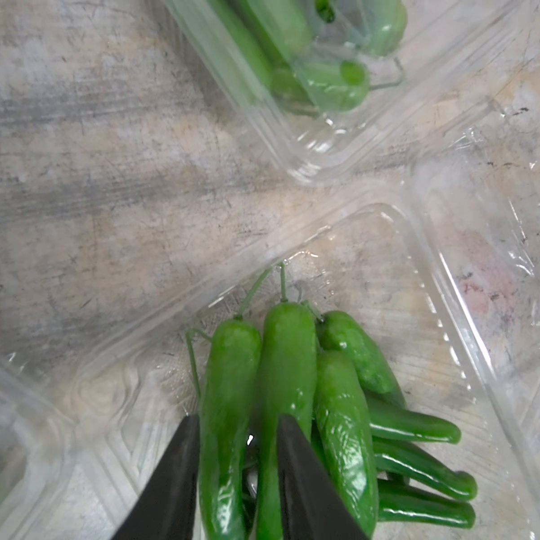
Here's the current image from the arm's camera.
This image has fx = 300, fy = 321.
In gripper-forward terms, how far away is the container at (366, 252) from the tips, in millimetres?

Looks like 89 millimetres.

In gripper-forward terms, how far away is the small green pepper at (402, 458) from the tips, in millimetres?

Looks like 18 millimetres.

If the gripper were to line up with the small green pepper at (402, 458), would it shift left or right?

Hmm, right.

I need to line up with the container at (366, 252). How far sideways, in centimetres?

I'd say 6.9 centimetres to the right.

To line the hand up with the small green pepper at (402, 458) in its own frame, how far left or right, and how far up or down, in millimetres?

The gripper should go 70 millimetres to the right and 41 millimetres down.

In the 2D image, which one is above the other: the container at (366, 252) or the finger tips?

In the 2D image, the container at (366, 252) is above the finger tips.

